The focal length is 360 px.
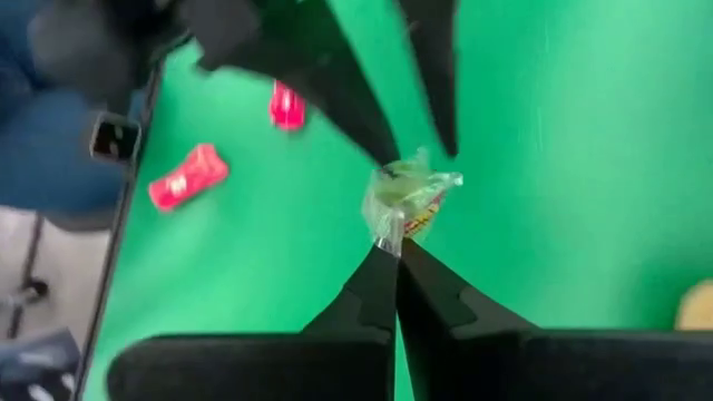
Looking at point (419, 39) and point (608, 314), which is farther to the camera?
point (608, 314)

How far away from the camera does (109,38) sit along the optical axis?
4.08 inches

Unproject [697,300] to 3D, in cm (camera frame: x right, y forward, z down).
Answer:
(18.5, 19.4, 5.4)

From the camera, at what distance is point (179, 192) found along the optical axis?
0.344m

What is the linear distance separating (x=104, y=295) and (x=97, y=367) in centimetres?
7.8

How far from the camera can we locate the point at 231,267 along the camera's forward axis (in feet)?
1.103

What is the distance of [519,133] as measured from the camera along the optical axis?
251 millimetres

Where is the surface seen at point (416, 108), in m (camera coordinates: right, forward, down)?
(0.047, 0.280, -0.071)

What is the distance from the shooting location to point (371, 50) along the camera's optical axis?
0.978 feet

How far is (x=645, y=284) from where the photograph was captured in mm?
219

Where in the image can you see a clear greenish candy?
[411,192]

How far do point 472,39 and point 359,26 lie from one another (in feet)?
0.313

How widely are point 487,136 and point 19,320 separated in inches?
91.60

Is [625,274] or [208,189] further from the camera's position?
[208,189]

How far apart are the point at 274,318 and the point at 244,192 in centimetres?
11.7

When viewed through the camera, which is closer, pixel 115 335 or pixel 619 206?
pixel 619 206

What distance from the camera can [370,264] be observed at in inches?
3.37

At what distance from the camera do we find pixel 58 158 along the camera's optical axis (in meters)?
0.468
